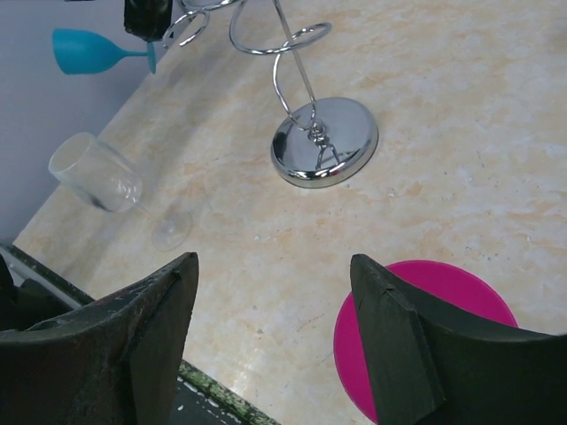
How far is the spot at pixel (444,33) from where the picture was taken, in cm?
~50.3 cm
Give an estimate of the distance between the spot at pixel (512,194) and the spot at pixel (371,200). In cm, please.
~14.0 cm
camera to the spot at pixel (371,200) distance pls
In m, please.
~0.403 m
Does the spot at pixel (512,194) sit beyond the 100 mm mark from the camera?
yes
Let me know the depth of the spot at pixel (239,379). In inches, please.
~13.9 in
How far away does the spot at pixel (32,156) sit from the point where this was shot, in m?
~0.713 m
